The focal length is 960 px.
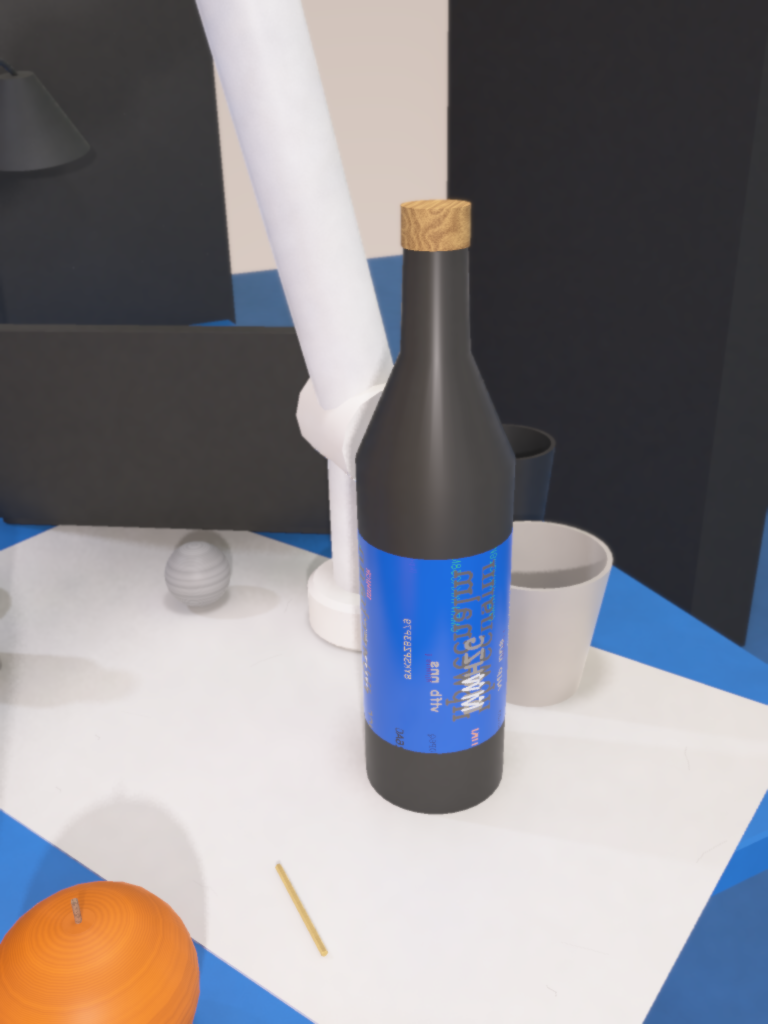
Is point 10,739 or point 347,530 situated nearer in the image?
point 10,739

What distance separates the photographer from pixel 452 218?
1.311 feet

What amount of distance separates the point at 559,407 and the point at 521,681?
1.427 m

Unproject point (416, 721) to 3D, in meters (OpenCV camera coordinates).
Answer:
(0.016, 0.104, 0.480)

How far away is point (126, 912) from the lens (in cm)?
36.1

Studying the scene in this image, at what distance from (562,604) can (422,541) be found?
0.139 m

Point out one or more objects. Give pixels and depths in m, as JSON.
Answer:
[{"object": "laptop", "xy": [157, 429], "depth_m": 0.736}, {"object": "ball", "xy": [197, 573], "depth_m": 0.674}]

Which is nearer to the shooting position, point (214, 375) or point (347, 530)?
point (347, 530)

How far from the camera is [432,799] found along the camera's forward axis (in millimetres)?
499

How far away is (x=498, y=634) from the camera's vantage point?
474mm

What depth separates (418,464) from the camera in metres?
0.425

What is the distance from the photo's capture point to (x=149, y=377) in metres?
0.698

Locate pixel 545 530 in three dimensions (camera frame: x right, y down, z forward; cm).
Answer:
(10.3, 1.2, 61.3)

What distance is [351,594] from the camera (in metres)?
0.643

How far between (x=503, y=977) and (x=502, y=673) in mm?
141

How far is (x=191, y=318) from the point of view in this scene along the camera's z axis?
1.466m

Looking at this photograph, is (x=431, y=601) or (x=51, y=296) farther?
(x=51, y=296)

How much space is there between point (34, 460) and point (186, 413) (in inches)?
5.81
